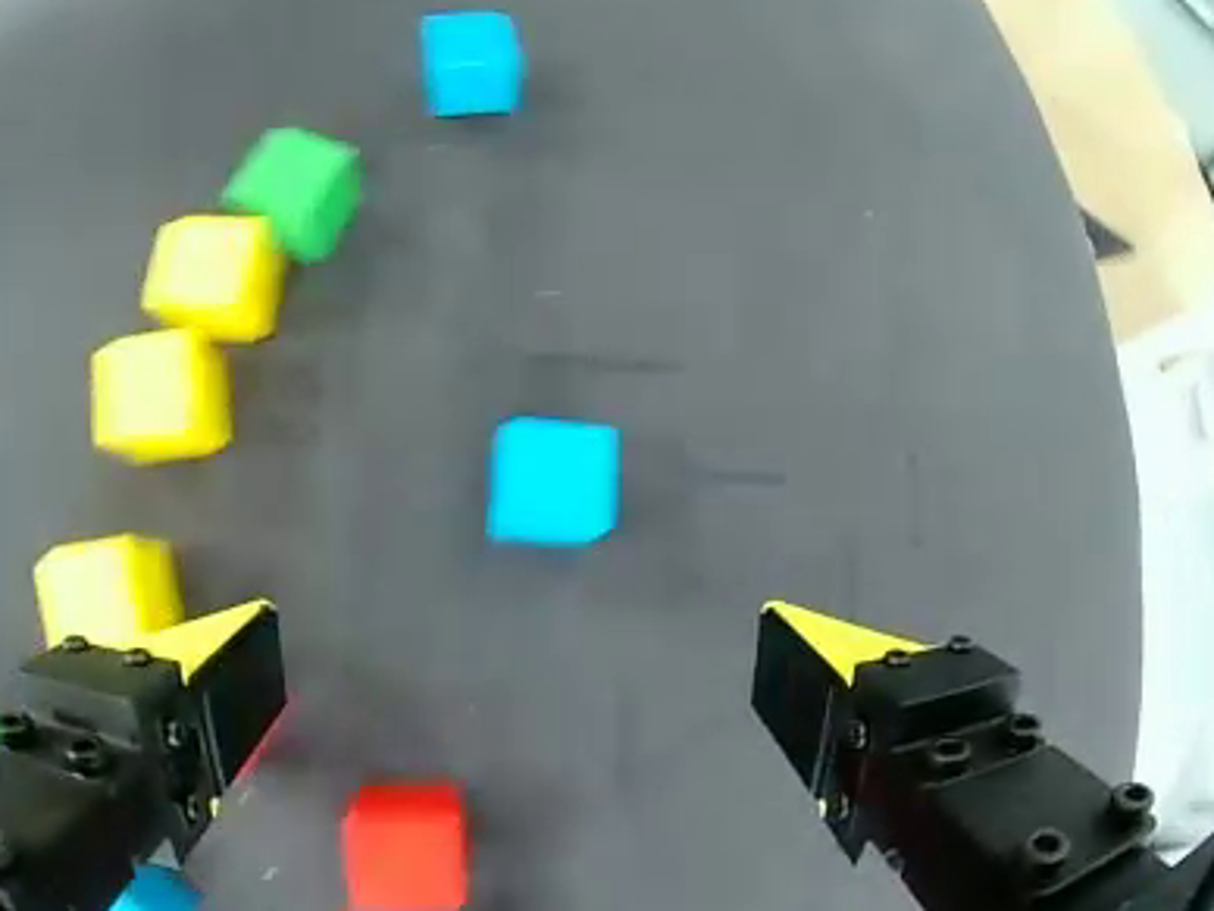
If crop_x is updated from the yellow cube at column 158, row 380's center x to the gripped blue cube at column 555, row 468's center x, does the crop move toward the left or right?
1: right 2: left
1
True or false: from the camera, it is false that the green cube at column 295, row 176 is left of the gripped blue cube at column 555, row 468?
1: true 2: false
2
